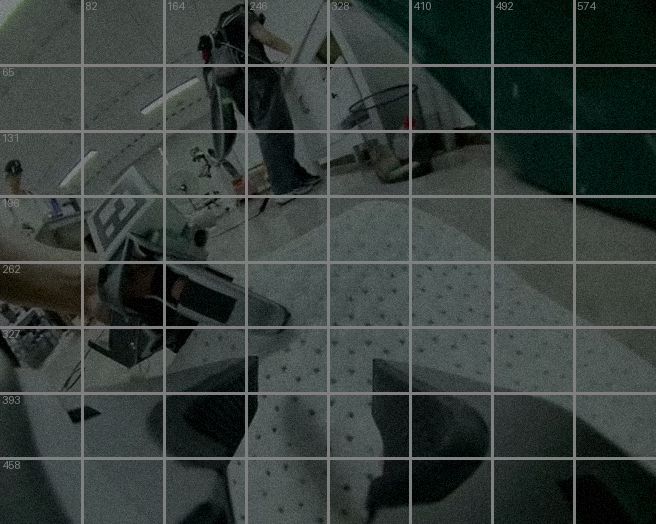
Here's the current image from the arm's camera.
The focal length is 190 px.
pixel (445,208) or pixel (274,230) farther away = pixel (274,230)
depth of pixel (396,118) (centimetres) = 49.2
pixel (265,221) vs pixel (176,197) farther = pixel (176,197)
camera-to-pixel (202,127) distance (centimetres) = 395.5
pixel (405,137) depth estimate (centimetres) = 51.6
